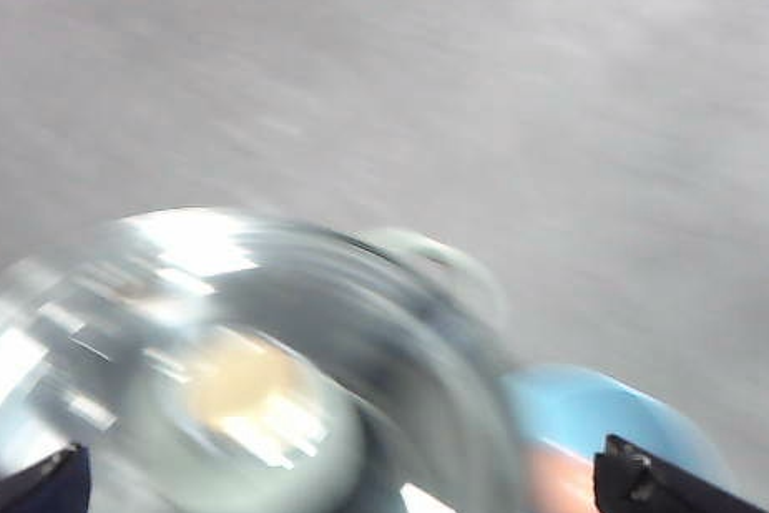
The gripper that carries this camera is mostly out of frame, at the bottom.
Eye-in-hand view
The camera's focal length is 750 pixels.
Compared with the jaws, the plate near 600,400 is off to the right.
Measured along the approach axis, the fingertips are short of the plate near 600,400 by 27.1 centimetres.
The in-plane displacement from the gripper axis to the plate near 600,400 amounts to 14.0 centimetres right and 12.3 centimetres down.
